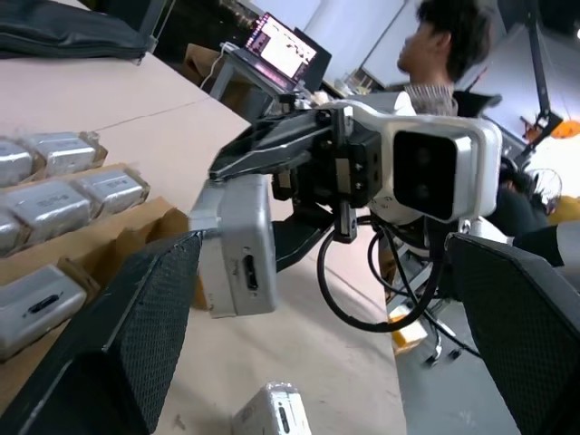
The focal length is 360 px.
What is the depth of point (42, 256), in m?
0.177
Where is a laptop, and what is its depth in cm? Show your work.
Pixel: (281, 56)
Edges: (252, 33), (304, 75)
Size in the image = √((304 - 252)² + (75 - 33)²) = 67 px
True size ≈ 26.4 cm
Depth = focal length · true size / size in the image = 360 · 26.4 / 67 = 141.9 cm
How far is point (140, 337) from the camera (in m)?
0.063
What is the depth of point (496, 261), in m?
0.080
